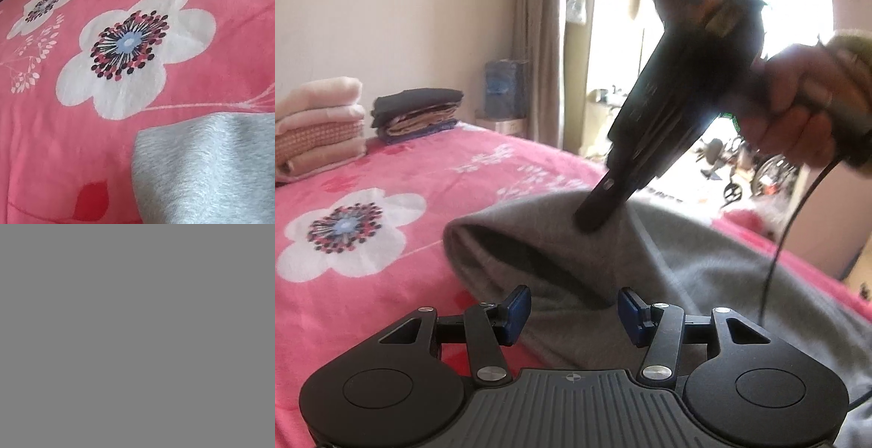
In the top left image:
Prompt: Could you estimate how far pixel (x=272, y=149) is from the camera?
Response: 21.4 centimetres

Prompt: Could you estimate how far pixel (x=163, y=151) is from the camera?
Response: 22.5 centimetres

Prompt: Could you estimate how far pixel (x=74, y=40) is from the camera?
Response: 52.4 centimetres

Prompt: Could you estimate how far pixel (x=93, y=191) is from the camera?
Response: 31.9 centimetres

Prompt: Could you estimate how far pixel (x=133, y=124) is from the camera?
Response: 34.3 centimetres

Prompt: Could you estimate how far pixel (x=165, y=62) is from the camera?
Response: 37.0 centimetres

